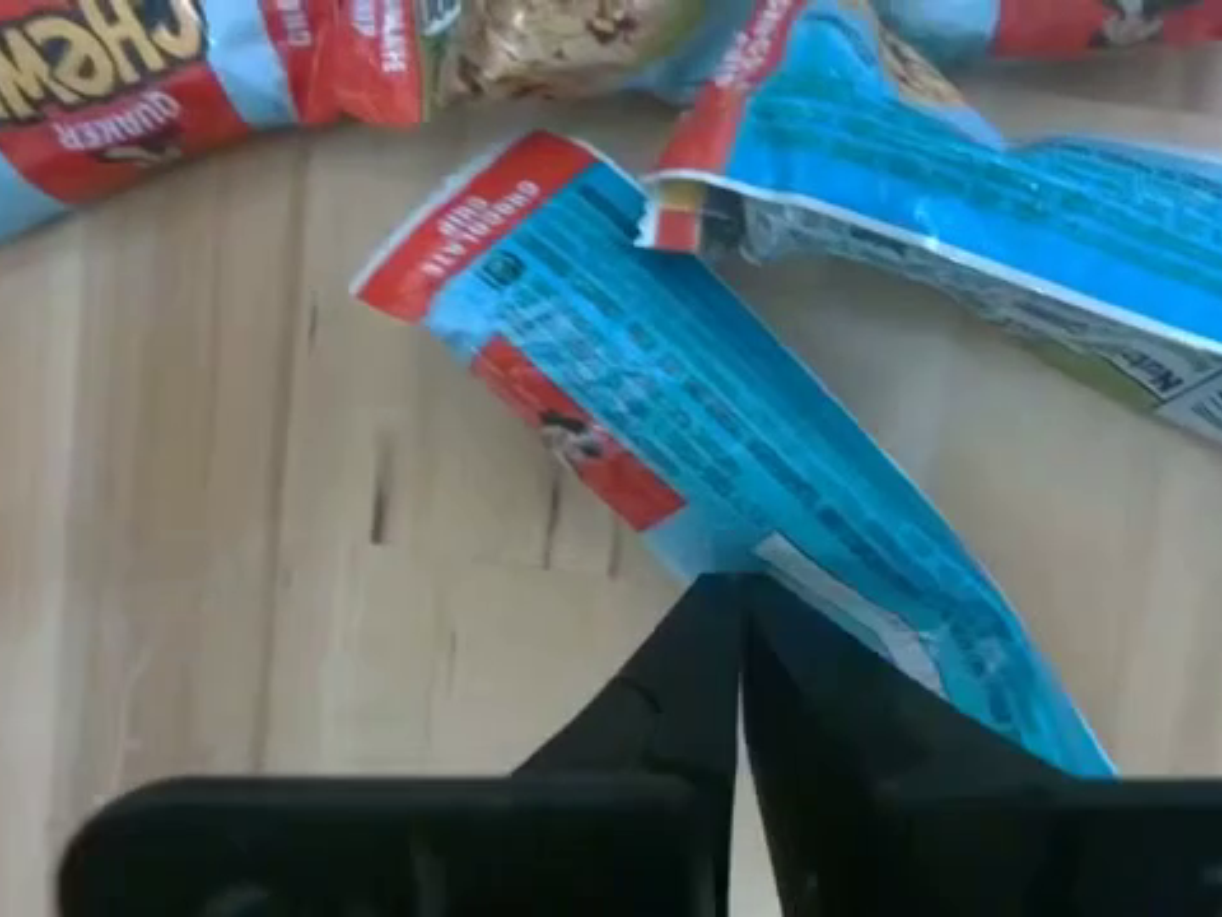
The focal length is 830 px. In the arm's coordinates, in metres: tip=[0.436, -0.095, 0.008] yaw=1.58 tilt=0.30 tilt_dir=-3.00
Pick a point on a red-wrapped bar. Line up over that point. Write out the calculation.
Red-wrapped bar: at (169, 80)
Going straight down, the gripper lands at: (732, 581)
Error right in the picture ≈ -0.073 m
Error up in the picture ≈ 0.068 m
Picture right, in the arm's axes = (cos(yaw), sin(yaw)) = (cos(1.58), sin(1.58)) = (-0.009, 1.000)
Picture up, in the arm's axes = (-sin(yaw), cos(yaw)) = (-1.000, -0.009)
Move = error right * picture right + error up * picture up = -0.073 * (-0.009, 1.000) + 0.068 * (-1.000, -0.009) = (-0.067, -0.074) m
New position = tip + move = (0.436, -0.095) + (-0.067, -0.074) = (0.369, -0.169) m
Distance to move = sqrt((-0.067)^2 + (-0.074)^2) = 0.100 m
Lined up before moving (within 0.02 m)? 0.100 >= 0.02, so no
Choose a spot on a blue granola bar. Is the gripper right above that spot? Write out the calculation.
Blue granola bar: at (706, 459)
Going straight down, the gripper lands at: (732, 581)
Error right in the picture ≈ -0.004 m
Error up in the picture ≈ 0.019 m
Picture right, in the arm's axes = (cos(yaw), sin(yaw)) = (cos(1.58), sin(1.58)) = (-0.009, 1.000)
Picture up, in the arm's axes = (-sin(yaw), cos(yaw)) = (-1.000, -0.009)
Move = error right * picture right + error up * picture up = -0.004 * (-0.009, 1.000) + 0.019 * (-1.000, -0.009) = (-0.019, -0.004) m
New position = tip + move = (0.436, -0.095) + (-0.019, -0.004) = (0.417, -0.099) m
Distance to move = sqrt((-0.019)^2 + (-0.004)^2) = 0.019 m
Lined up (within 0.02 m)? 0.019 < 0.02, so yes
